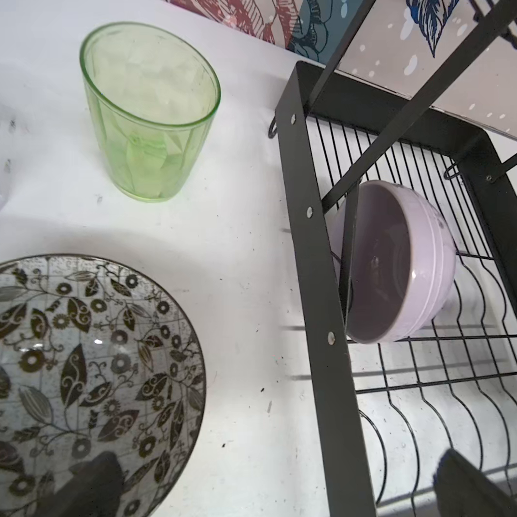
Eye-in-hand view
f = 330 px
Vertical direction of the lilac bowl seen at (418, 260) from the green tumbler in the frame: down
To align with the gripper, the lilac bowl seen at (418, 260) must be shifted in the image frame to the left.
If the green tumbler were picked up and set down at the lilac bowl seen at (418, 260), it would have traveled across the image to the right.
